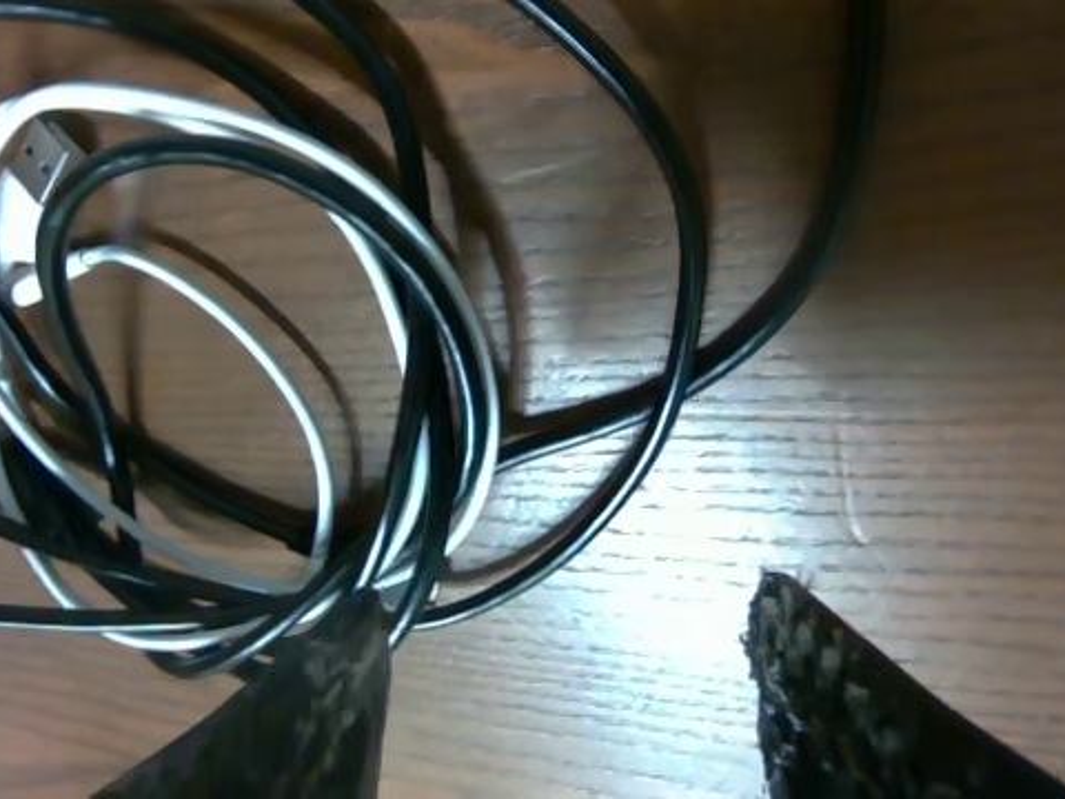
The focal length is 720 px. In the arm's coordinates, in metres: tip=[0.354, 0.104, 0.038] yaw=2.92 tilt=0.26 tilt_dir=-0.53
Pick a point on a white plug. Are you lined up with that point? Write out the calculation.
White plug: at (38, 152)
Spot straight below the gripper: (612, 499)
Offset right in the image ≈ -0.115 m
Offset up in the image ≈ 0.061 m
Image right, in the arm's axes = (cos(yaw), sin(yaw)) = (cos(2.92), sin(2.92)) = (-0.976, 0.220)
Image up, in the arm's axes = (-sin(yaw), cos(yaw)) = (-0.220, -0.976)
Move = offset right × image right + offset up × image up = -0.115 × (-0.976, 0.220) + 0.061 × (-0.220, -0.976) = (0.099, -0.085) m
Target = tip + move = (0.354, 0.104) + (0.099, -0.085) = (0.453, 0.019) m
Distance to move = √(0.099² + (-0.085)²) = 0.130 m
Lined up (within 0.02 m)? 0.130 ≥ 0.02, so no
